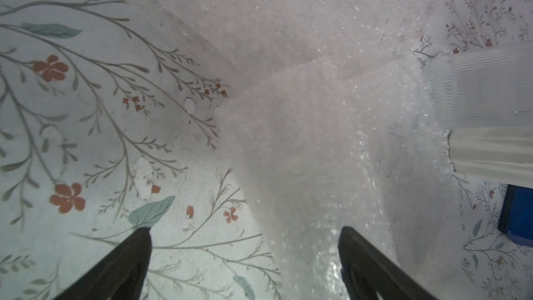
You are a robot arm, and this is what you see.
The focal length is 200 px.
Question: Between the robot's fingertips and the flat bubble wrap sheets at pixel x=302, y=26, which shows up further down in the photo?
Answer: the robot's fingertips

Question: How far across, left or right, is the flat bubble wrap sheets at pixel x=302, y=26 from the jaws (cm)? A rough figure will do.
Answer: 4 cm to the right

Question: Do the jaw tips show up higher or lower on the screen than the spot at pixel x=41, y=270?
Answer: higher

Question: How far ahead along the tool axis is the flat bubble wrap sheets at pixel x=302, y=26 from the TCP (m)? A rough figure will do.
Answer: 0.13 m

